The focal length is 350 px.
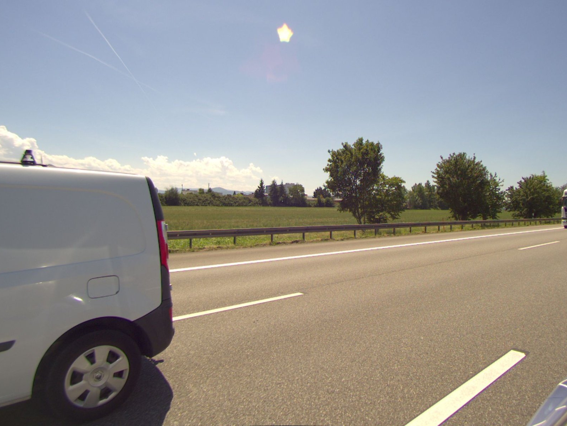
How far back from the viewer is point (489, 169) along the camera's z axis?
40082 mm

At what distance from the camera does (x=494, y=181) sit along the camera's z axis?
143 ft

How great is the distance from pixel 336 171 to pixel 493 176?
2869 cm

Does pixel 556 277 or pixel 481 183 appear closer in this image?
pixel 556 277

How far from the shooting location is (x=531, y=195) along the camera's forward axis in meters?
51.7

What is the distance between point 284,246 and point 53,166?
12.0 m

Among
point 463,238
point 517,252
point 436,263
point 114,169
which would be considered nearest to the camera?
point 114,169

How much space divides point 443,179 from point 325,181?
1906 centimetres

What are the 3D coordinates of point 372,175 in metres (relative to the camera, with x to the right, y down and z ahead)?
(7.01, -2.86, 27.47)

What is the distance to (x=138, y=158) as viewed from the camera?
9.76 feet

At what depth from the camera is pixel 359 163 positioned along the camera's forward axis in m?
27.5

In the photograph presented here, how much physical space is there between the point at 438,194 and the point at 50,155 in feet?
141

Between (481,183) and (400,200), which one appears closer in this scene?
(400,200)

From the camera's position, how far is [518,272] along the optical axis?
823 cm

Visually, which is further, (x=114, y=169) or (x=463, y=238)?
(x=463, y=238)

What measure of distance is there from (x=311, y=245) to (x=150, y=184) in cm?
1230

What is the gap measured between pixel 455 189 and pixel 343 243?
97.9 feet

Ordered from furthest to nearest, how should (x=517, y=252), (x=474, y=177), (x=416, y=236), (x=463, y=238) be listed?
1. (x=474, y=177)
2. (x=416, y=236)
3. (x=463, y=238)
4. (x=517, y=252)

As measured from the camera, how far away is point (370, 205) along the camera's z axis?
32.0 meters

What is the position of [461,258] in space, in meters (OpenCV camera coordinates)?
(5.49, 1.34, 10.77)

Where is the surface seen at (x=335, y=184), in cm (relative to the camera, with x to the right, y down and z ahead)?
(426, -227, 2855)

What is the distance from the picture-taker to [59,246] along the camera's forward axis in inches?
96.1

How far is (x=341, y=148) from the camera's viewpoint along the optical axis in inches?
1188
